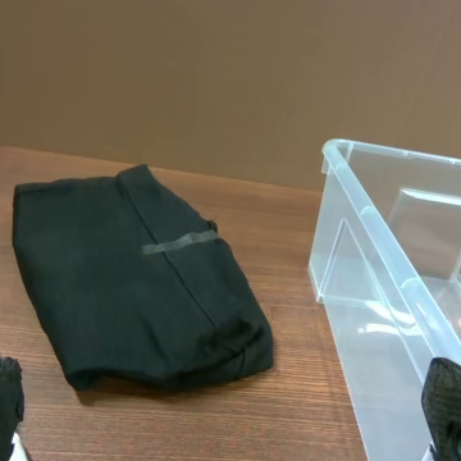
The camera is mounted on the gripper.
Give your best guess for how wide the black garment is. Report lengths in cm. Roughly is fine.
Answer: 17 centimeters
